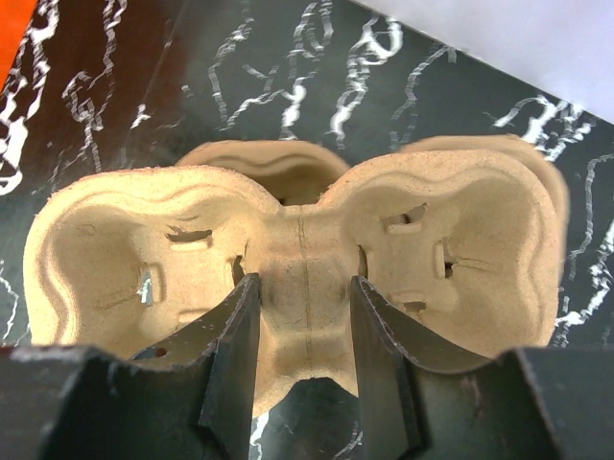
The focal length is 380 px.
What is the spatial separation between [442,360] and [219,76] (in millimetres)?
242

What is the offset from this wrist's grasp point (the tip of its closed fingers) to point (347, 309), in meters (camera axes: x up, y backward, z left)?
(-0.011, -0.005, -0.017)

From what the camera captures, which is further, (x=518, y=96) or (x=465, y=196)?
(x=518, y=96)

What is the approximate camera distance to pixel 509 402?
0.116ft

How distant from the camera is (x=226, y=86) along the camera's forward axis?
9.99 inches

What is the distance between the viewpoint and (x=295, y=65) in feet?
0.840

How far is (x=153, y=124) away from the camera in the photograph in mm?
252

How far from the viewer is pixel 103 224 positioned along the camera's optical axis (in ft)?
0.519

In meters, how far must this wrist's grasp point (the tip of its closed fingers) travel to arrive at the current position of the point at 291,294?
0.008

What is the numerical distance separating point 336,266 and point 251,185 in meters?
0.046

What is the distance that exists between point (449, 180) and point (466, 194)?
0.022 m

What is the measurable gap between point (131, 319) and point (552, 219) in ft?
0.628

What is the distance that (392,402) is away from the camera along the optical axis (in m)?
0.069

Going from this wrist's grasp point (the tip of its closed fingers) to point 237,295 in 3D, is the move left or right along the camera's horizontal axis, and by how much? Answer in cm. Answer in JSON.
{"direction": "left", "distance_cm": 2.1}

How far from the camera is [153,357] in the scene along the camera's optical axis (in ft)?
0.233

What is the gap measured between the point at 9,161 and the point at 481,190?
0.947 feet

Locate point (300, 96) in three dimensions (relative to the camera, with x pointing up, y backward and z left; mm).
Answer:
(95, -257, 7)

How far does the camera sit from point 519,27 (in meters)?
0.241

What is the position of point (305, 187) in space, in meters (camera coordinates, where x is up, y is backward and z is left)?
(0.026, -0.206, 0.003)

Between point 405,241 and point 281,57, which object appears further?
point 281,57

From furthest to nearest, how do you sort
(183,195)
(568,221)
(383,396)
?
(568,221) > (183,195) > (383,396)

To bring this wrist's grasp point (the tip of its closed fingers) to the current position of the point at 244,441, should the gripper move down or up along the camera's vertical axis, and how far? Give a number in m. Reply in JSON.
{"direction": "down", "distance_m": 0.037}

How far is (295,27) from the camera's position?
0.255 metres

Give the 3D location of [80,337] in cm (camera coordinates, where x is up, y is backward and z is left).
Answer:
(-4.1, -14.7, 9.1)

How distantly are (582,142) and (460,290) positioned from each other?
17.7cm

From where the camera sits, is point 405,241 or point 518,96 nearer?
point 405,241

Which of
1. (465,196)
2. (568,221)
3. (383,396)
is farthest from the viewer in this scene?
(568,221)
